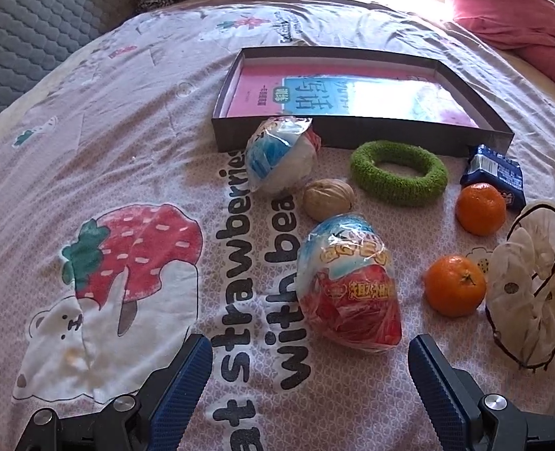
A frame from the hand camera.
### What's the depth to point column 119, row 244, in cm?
roughly 20 centimeters

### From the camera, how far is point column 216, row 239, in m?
roughly 0.20 meters

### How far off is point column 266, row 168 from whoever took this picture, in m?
roughly 0.19 meters

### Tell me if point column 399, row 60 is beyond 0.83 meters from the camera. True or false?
false

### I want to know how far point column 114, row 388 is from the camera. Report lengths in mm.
roughly 142 millimeters

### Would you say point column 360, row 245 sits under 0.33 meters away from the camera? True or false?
true

